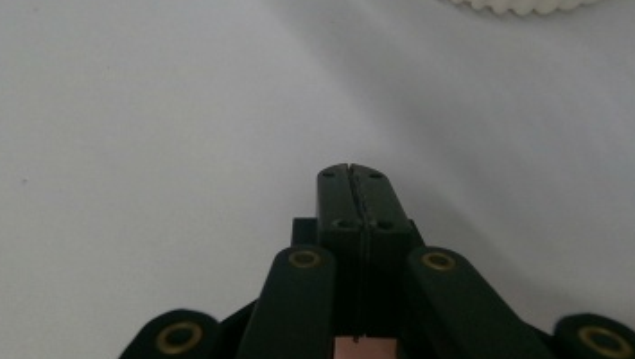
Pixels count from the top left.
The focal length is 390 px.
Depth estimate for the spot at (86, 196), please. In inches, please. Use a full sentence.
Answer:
In camera coordinates, the spot at (86, 196) has a depth of 5.5 inches.
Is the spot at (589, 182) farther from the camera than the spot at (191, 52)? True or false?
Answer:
false
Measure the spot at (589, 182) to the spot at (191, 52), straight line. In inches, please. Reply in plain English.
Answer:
Straight-line distance, the spot at (589, 182) to the spot at (191, 52): 5.6 inches.
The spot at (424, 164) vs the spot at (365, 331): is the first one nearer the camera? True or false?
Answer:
false
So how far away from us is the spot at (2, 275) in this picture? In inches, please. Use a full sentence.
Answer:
Seen from the camera, the spot at (2, 275) lies at a depth of 5.4 inches.
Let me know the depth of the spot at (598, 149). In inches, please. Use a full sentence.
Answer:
From the look of it, the spot at (598, 149) is 4.9 inches from the camera.
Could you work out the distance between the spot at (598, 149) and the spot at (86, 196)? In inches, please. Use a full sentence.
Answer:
Taking depth into account, the spot at (598, 149) and the spot at (86, 196) are 6.8 inches apart.
